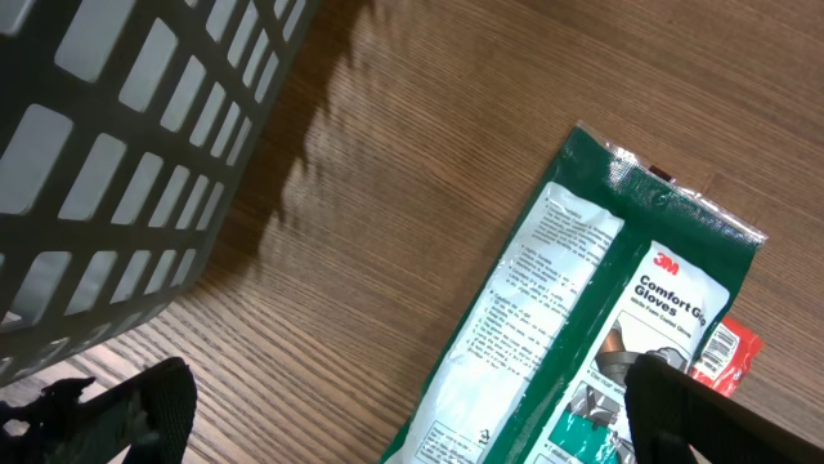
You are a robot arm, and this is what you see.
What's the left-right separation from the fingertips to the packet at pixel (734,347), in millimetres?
right by 198mm
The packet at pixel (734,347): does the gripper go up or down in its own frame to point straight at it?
down
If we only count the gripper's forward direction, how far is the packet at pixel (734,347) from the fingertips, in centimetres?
12.7cm
